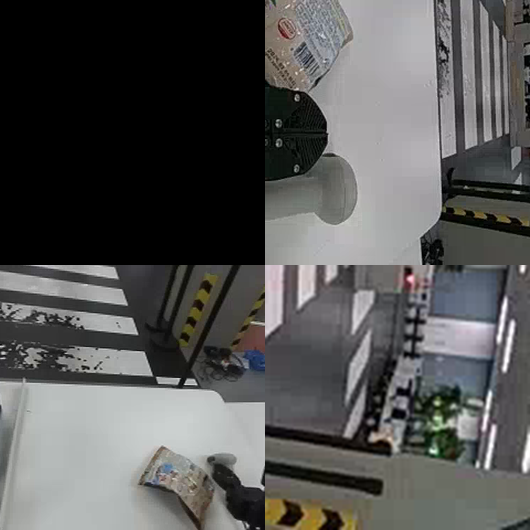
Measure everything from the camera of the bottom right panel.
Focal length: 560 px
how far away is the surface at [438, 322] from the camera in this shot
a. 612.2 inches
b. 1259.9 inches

a

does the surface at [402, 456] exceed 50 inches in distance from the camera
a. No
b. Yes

b

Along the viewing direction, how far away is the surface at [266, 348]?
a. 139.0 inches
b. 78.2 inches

a

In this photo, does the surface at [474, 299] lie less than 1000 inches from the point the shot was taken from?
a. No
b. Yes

b

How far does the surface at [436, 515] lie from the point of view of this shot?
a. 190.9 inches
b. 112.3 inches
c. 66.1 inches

b

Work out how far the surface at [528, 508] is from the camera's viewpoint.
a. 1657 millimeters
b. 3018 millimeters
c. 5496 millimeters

b

